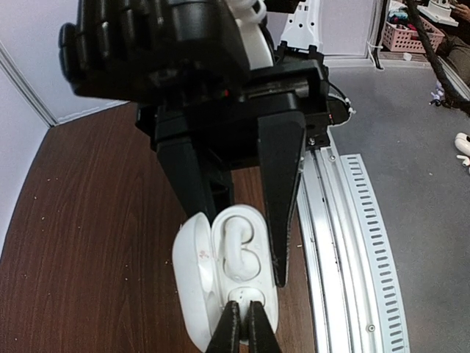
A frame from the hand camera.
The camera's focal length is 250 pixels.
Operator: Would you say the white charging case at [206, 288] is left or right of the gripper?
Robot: Left, as far as I can tell.
